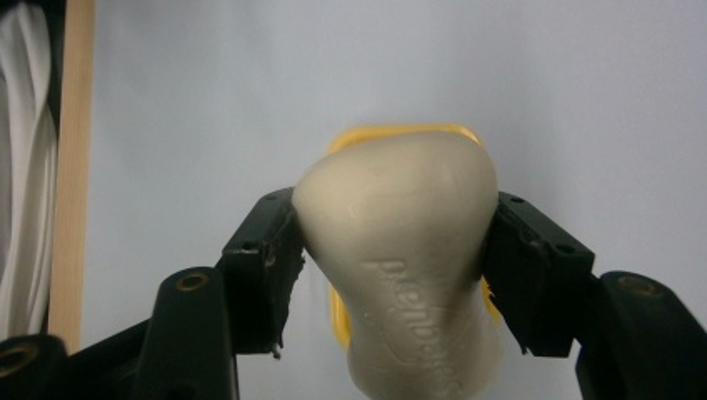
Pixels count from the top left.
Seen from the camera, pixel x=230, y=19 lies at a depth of 10 inches.
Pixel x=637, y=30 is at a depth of 10 inches.
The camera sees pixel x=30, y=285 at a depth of 9 inches.
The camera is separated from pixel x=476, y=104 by 10 inches.
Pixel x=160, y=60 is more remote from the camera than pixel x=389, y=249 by 7 inches.
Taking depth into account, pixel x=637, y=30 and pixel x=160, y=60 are 13 inches apart.
